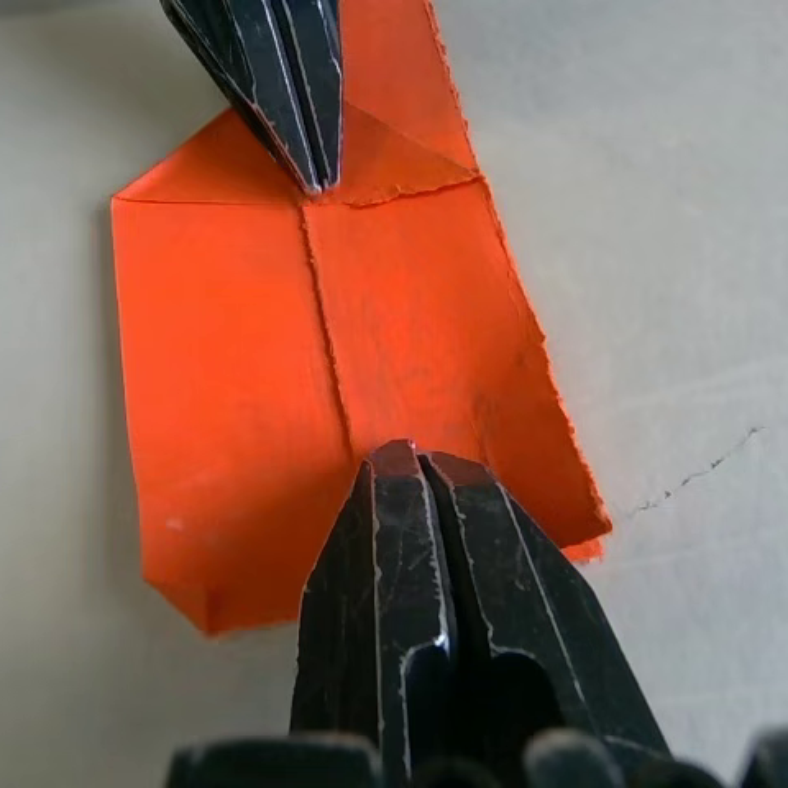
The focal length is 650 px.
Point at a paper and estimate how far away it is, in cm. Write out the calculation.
Position in the image: (301, 335)
Edge pixels: (126, 396), (511, 262)
Apparent size = sqrt((511 - 126)^2 + (396 - 262)^2) = 408 px
True size: about 7.3 cm
Distance from the camera = focal length * true size / apparent size = 650 * 7.3 / 408 = 11.6 cm
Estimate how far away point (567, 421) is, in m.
0.109
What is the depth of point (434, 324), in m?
0.116
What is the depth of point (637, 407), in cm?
11.4
